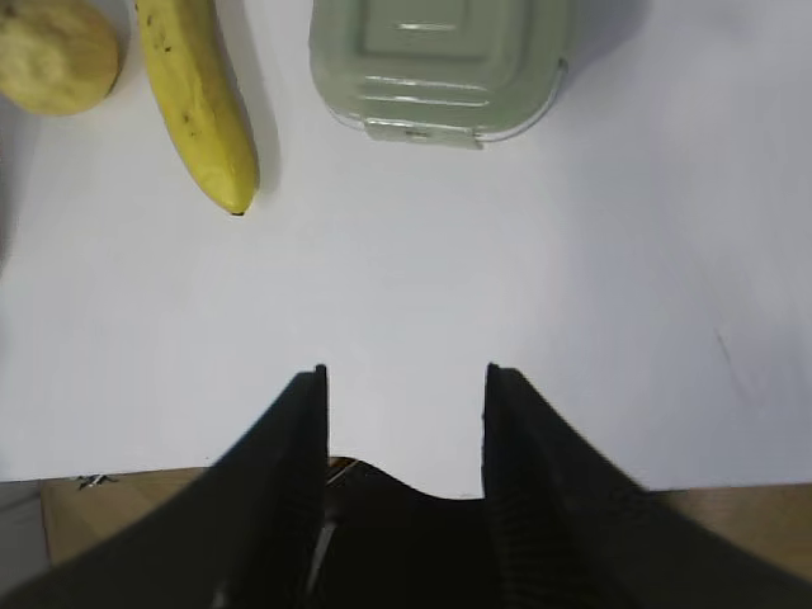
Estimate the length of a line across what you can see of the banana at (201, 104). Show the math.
Real span ≈ 3.6 cm
Edge pixels: (163, 115), (234, 95)
Span in the image = √((234 − 163)² + (115 − 95)²) = 74 px
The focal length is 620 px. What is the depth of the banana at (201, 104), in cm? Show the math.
Distance from the camera = focal length × real span / span in the image = 620 × 3.6 / 74 = 30.2 cm
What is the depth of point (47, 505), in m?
1.557
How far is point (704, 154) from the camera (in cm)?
25.6
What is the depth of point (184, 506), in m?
0.074
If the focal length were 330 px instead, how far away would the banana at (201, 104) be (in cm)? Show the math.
Distance from the camera = focal length × real span / span in the image = 330 × 3.6 / 74 = 16.1 cm
